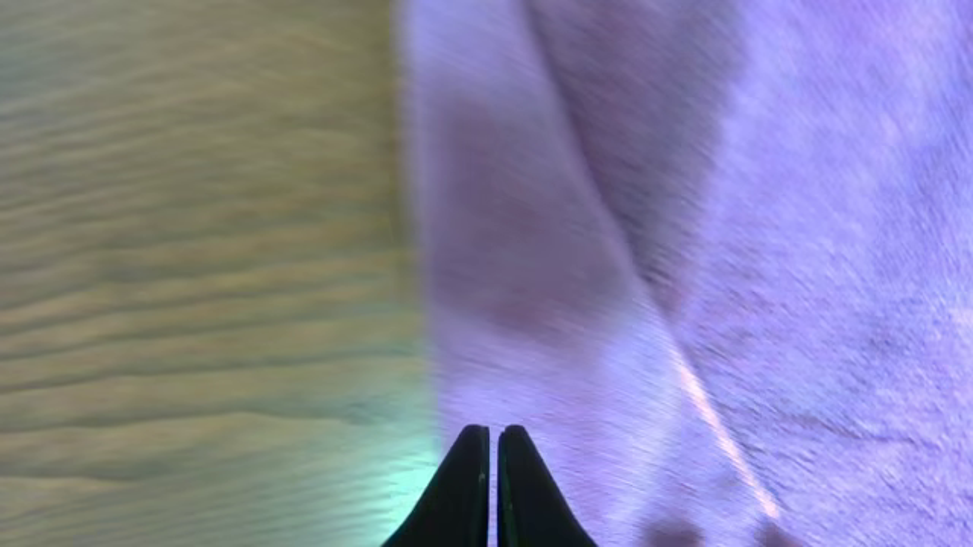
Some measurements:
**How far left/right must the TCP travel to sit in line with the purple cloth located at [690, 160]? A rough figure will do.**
Right 0.06 meters

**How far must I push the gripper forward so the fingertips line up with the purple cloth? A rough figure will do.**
0.08 meters

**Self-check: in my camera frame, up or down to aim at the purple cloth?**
Up

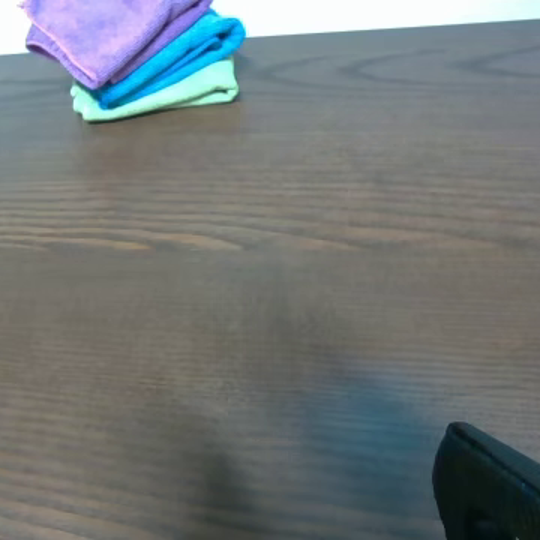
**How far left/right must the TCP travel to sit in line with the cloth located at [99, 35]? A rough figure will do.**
Left 0.09 meters

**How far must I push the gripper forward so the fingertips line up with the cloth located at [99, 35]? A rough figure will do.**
0.39 meters

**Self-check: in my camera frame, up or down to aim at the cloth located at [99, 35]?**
Up

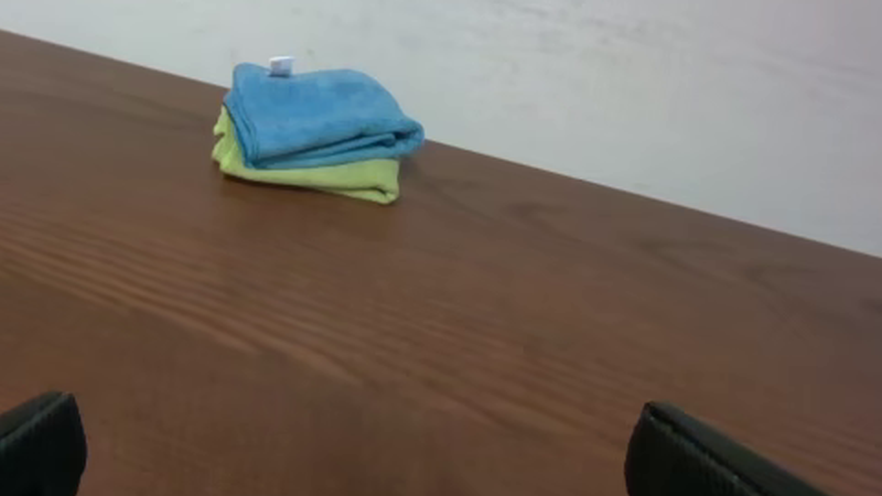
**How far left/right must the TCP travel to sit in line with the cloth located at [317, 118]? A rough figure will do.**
Left 0.03 meters

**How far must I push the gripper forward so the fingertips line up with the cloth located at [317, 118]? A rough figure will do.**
0.40 meters

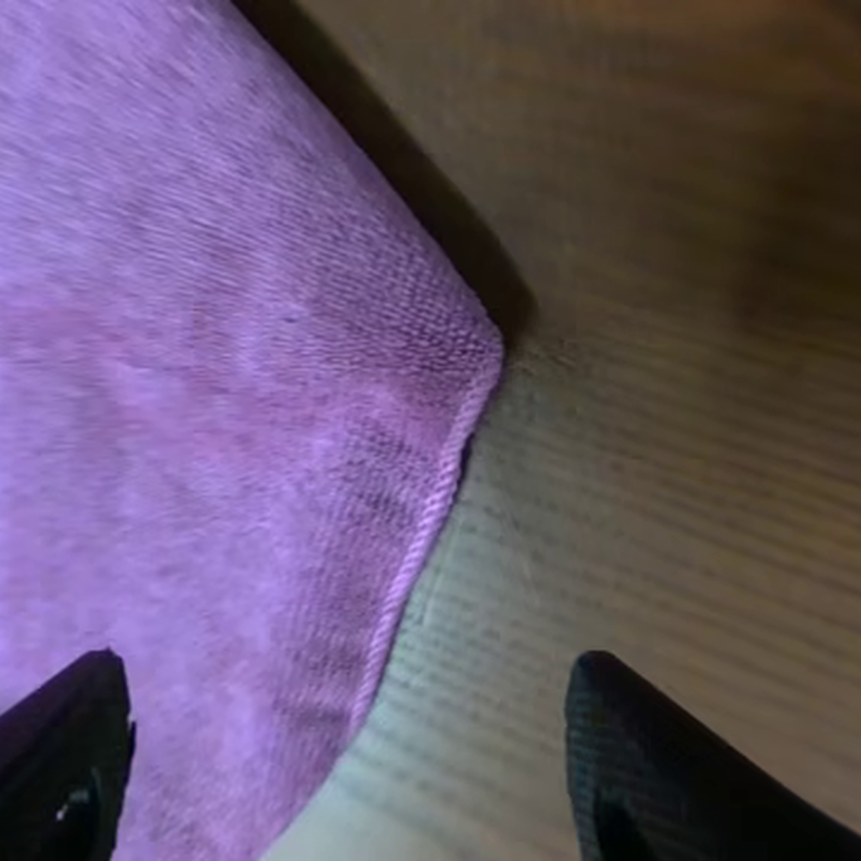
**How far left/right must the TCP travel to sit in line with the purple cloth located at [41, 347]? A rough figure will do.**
Left 0.07 meters

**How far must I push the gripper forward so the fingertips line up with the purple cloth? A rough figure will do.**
0.10 meters

